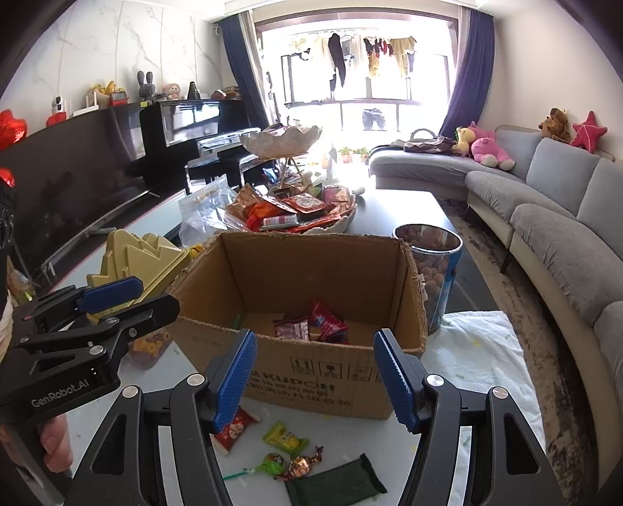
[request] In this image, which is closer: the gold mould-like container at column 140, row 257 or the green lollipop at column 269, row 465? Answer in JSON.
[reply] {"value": "green lollipop"}
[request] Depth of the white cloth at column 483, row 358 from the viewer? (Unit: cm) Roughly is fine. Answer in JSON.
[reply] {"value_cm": 26}
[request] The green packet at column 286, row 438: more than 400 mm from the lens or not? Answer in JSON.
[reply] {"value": false}
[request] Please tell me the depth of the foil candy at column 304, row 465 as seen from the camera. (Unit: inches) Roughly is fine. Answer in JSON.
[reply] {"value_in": 7}
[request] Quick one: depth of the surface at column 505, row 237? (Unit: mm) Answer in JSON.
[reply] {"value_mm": 975}
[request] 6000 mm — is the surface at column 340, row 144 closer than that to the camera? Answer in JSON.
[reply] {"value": true}
